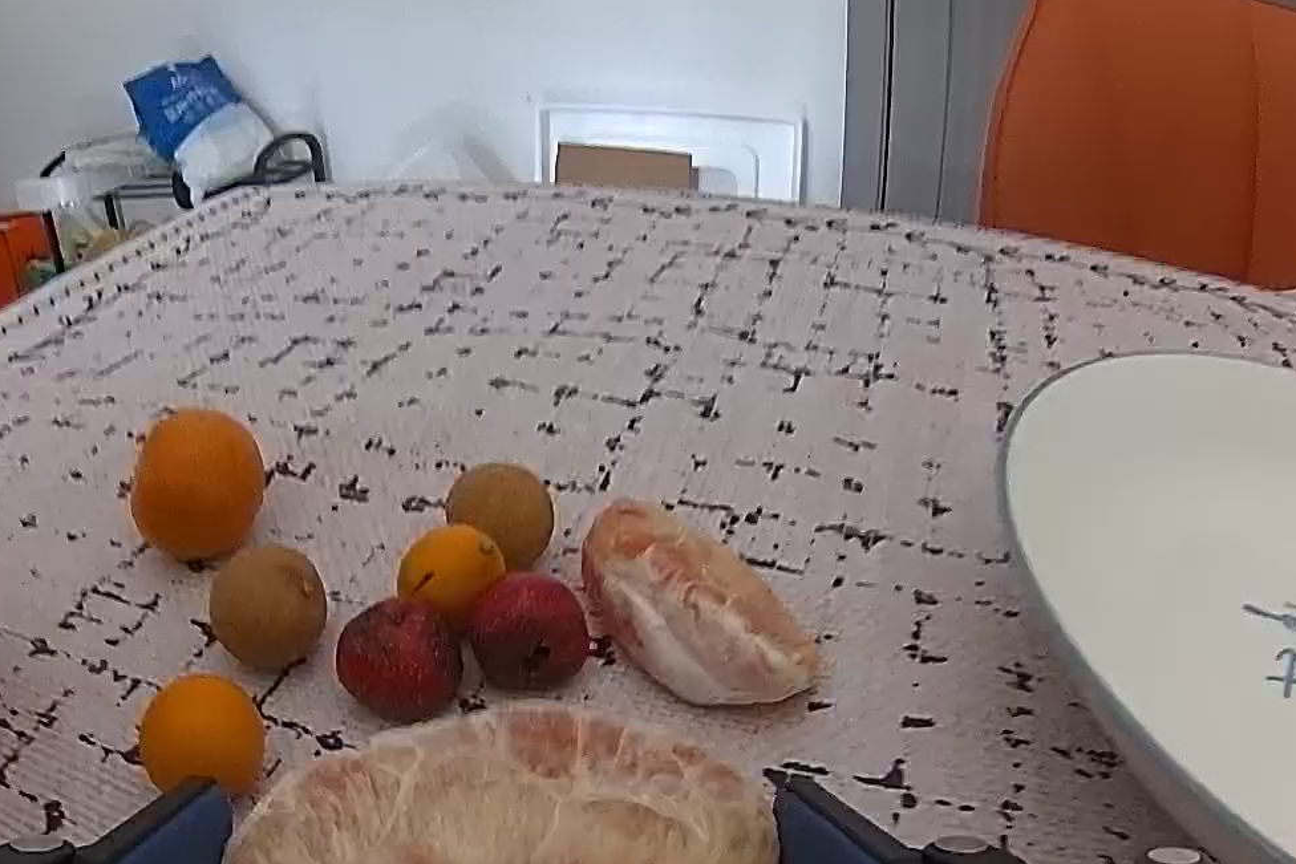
Prompt: would the kiwi @ (264, 591) be more than 1.2 centimeters across
Options: Yes | No
Response: Yes

